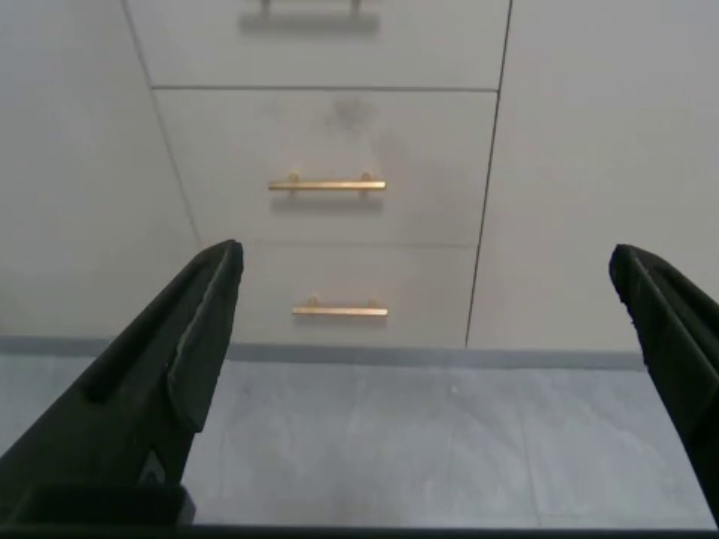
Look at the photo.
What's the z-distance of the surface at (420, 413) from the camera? 84.4 centimeters
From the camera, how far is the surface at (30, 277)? 86.8 centimeters
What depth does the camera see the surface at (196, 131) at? 64.8 centimeters
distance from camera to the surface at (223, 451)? 84.3 centimeters
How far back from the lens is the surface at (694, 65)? 56.0 centimeters
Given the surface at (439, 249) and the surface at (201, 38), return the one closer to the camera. the surface at (201, 38)
